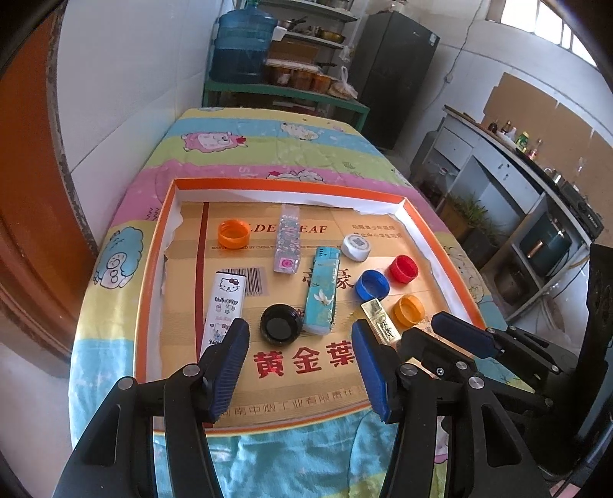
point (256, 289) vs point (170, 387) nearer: point (170, 387)
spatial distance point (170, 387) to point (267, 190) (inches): 8.9
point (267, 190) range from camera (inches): 10.0
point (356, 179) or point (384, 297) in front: point (384, 297)
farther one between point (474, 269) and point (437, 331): point (474, 269)
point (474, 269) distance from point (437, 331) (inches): 9.2
